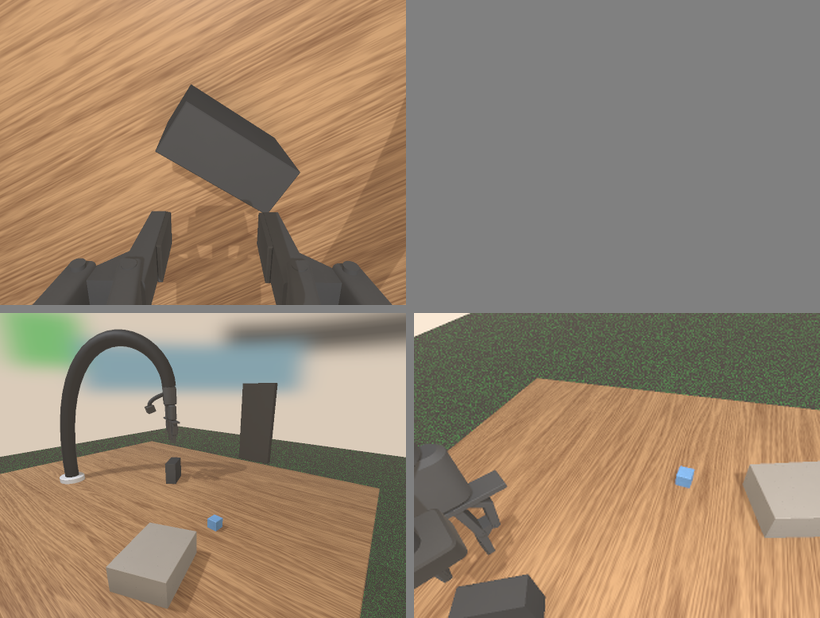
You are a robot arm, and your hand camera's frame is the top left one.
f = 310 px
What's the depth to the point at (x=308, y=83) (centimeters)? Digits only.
27.1
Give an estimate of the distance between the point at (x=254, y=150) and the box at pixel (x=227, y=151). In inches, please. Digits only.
0.7
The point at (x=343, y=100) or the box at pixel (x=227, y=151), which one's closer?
box at pixel (x=227, y=151)
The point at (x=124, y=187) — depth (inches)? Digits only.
12.1
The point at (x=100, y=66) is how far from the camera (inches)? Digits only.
10.5
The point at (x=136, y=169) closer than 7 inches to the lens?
No
